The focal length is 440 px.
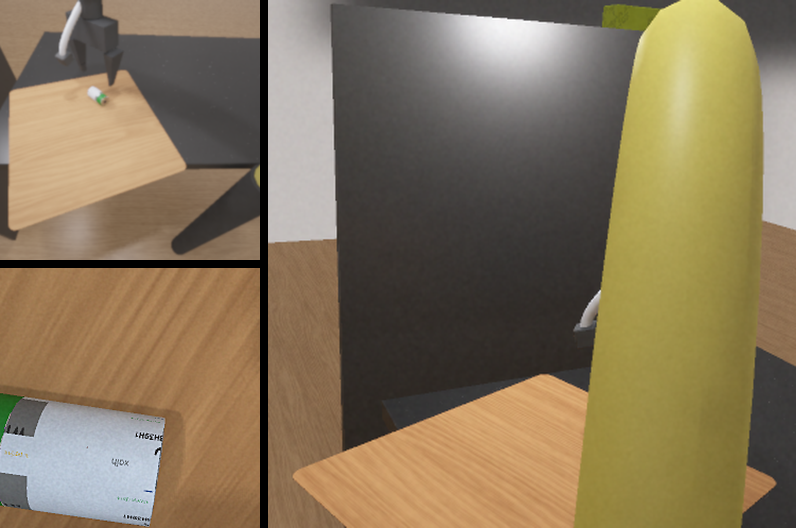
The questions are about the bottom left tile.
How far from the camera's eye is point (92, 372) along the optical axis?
0.145 m

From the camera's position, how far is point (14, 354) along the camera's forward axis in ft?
0.480

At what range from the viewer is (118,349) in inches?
5.59

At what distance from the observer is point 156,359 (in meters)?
0.142

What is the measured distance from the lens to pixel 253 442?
0.146 m
